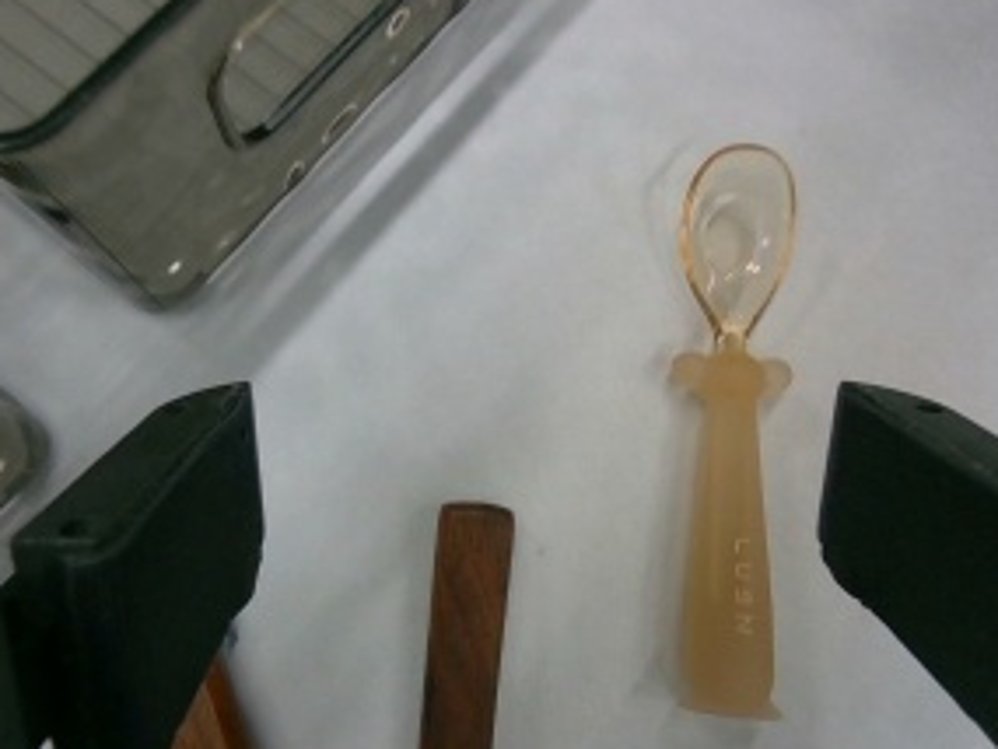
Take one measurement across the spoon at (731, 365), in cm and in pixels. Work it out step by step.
Physical span: about 13.9 cm
Edge pixels: (722, 711), (737, 144)
Span in the image = sqrt((737 - 722)^2 + (711 - 144)^2) = 567 px
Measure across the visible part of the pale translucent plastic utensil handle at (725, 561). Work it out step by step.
Physical span: about 8.1 cm
Edge pixels: (721, 710), (732, 343)
Span in the image = sqrt((732 - 721)^2 + (710 - 343)^2) = 367 px
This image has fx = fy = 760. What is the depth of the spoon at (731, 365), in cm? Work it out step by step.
Distance from the camera = focal length * physical span / span in the image = 760 * 13.9 / 567 = 18.6 cm
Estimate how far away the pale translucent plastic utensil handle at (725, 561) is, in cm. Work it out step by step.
Distance from the camera = focal length * physical span / span in the image = 760 * 8.1 / 367 = 16.8 cm
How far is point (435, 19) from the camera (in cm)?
19.2
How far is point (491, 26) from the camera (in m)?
0.20
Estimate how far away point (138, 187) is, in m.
0.13
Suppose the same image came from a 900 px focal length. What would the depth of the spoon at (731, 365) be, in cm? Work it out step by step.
Distance from the camera = focal length * physical span / span in the image = 900 * 13.9 / 567 = 22.1 cm
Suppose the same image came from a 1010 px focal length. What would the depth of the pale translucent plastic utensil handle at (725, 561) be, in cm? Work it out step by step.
Distance from the camera = focal length * physical span / span in the image = 1010 * 8.1 / 367 = 22.3 cm
